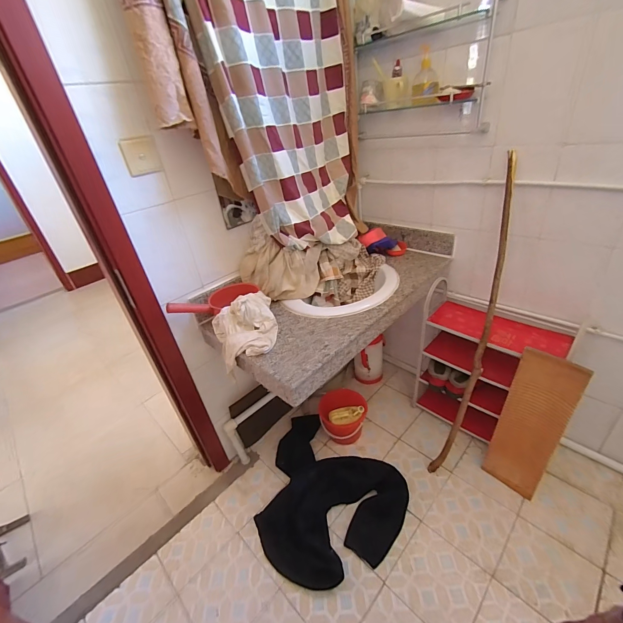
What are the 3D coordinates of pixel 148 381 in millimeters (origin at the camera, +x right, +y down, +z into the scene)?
(-1000, 428, 1960)

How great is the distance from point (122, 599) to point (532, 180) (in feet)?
6.357

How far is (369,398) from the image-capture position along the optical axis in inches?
64.03

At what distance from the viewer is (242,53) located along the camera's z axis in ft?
2.764

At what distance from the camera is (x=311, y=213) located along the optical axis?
1104 millimetres

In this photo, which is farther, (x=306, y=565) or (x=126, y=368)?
(x=126, y=368)

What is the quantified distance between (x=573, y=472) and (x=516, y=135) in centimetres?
127.5

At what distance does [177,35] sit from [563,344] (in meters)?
1.427

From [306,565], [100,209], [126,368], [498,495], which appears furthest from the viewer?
[126,368]

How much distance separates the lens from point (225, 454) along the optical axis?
1.418 meters

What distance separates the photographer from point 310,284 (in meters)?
1.210

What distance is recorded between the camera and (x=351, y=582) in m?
1.054

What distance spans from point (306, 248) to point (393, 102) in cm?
61.9

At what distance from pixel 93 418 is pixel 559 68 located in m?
2.470

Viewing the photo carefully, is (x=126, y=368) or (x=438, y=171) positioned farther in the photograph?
(x=126, y=368)

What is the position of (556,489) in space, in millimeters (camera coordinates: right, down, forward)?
(920, 670, 1200)

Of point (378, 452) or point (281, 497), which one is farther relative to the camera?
point (378, 452)

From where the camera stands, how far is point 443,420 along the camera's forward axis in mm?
1502

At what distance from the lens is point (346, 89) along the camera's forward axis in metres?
1.165

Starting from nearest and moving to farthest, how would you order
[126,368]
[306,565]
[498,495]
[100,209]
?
[100,209] < [306,565] < [498,495] < [126,368]

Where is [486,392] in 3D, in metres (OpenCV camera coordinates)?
(0.676, 0.312, 1.231)

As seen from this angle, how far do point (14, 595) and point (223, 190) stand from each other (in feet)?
5.314

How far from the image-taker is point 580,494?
1.183m
